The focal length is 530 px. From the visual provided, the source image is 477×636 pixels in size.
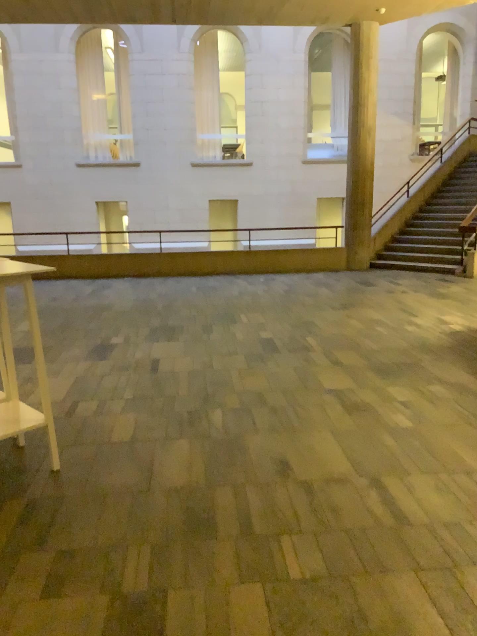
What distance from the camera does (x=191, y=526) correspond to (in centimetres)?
253

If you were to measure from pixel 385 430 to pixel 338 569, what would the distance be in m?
1.44

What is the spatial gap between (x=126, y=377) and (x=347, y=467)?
2206 mm

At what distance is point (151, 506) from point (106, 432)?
0.97 m

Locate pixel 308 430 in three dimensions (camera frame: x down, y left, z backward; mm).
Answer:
(791, -470, -3539)

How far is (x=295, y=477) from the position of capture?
2959 millimetres

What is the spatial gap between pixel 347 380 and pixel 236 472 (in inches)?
67.7

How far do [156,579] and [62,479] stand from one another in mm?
1018

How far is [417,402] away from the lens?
13.0 ft

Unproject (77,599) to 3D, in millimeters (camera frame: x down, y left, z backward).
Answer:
(1124, 627, -2076)

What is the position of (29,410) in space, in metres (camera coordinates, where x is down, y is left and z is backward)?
(0.59, 1.24, -3.18)

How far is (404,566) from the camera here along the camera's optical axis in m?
2.23

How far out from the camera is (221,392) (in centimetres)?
422

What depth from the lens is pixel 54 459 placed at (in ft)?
9.94

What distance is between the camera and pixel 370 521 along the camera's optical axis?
2537 millimetres

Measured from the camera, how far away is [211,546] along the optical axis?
238 centimetres

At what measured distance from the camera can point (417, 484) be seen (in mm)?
2863
